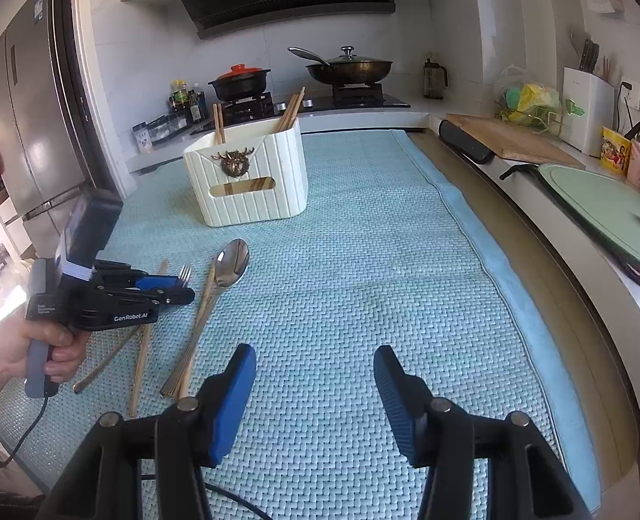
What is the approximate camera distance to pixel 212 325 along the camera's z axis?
252 mm

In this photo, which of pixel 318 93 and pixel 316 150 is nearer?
pixel 316 150

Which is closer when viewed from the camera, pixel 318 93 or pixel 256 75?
pixel 256 75

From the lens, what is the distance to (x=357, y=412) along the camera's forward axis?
0.571ft

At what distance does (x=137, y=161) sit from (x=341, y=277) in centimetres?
91.0

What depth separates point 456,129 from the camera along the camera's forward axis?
51.9 centimetres

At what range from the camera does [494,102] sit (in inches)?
26.89

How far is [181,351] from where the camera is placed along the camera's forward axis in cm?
22.8

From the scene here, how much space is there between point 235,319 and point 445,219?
11.43 inches

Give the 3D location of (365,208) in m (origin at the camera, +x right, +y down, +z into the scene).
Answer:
(0.065, -0.074, 0.392)

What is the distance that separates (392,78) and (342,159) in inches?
34.26

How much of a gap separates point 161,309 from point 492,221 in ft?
1.443

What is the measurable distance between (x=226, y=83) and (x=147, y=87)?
1.267ft

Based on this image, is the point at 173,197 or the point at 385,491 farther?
the point at 173,197

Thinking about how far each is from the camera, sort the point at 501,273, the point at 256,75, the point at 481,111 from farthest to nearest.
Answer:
1. the point at 256,75
2. the point at 481,111
3. the point at 501,273

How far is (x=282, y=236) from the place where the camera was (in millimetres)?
353

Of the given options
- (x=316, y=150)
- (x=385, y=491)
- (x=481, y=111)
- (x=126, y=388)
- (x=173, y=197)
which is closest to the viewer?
(x=385, y=491)

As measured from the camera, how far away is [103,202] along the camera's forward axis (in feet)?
0.487

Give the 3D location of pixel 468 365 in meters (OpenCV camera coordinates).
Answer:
(0.118, 0.082, 0.189)

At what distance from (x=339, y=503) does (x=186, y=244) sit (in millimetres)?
372

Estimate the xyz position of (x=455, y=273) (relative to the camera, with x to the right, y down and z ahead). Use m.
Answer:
(0.144, 0.013, 0.273)

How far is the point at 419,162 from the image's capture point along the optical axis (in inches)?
20.54

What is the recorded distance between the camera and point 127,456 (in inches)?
1.96
